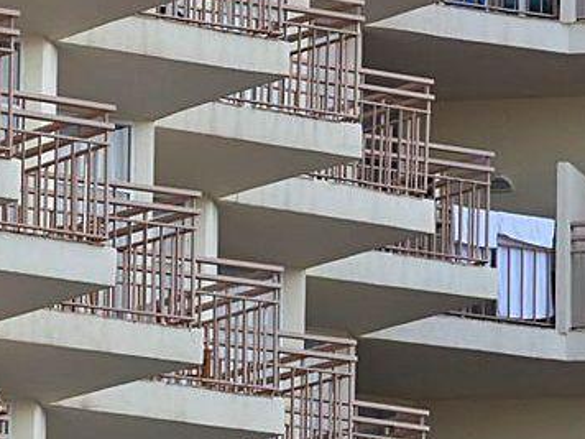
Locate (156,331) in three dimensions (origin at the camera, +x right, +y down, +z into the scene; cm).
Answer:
(-117, 97, 4880)

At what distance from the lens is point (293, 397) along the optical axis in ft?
173

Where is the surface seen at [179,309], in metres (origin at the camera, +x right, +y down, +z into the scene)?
(-0.99, 0.79, 49.52)

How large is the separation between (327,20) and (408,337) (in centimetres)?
445

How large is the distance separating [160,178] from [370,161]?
9.59 feet

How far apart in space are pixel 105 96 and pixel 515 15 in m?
8.36

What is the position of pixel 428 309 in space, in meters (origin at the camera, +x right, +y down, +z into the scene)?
(1.34, 0.89, 55.78)

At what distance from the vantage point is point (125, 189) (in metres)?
49.8

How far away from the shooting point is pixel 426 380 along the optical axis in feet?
193

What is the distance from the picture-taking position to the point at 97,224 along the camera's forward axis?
48.4 metres

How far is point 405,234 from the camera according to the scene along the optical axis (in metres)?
53.8

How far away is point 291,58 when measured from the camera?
172ft

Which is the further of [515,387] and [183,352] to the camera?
[515,387]

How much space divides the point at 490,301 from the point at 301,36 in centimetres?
526

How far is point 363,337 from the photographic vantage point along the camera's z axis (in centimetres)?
5712

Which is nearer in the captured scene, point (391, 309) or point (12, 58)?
point (12, 58)

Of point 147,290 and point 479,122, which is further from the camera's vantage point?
point 479,122

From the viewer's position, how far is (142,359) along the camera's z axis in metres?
48.7

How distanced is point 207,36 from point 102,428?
3.70m

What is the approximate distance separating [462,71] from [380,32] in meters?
1.64

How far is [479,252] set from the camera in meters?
56.3
